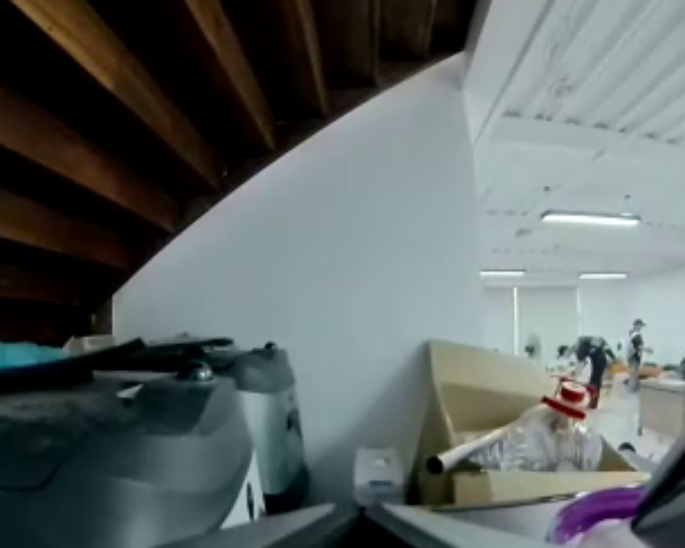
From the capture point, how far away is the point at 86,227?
3.815 feet

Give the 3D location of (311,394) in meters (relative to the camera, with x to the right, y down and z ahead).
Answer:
(-0.137, 0.505, 1.365)

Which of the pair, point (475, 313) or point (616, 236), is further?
point (616, 236)

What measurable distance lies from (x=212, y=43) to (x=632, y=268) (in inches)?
233.04

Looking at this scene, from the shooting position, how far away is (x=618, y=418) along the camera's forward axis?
3.68 meters

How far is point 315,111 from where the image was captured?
4.646ft

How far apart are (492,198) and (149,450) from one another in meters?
3.91

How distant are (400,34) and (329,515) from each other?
1.69 meters

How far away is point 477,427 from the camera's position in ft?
3.56

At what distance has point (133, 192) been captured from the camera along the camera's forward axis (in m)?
1.15

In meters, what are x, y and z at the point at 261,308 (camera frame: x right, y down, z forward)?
(-0.345, 0.143, 1.424)

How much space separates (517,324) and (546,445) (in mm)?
4701

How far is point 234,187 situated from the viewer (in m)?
1.46

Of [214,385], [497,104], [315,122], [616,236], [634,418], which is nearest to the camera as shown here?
[214,385]

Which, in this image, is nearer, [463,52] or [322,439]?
[322,439]

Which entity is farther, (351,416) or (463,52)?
(463,52)

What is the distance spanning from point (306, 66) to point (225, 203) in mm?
657

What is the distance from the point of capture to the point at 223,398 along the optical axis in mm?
383

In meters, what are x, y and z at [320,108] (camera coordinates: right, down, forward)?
(-0.097, -0.699, 1.402)

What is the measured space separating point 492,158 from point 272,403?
2728mm

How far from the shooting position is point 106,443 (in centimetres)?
21.8

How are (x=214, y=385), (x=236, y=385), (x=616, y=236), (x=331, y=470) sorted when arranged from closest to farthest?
(x=214, y=385)
(x=236, y=385)
(x=331, y=470)
(x=616, y=236)

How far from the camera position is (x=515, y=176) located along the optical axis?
3.02 metres
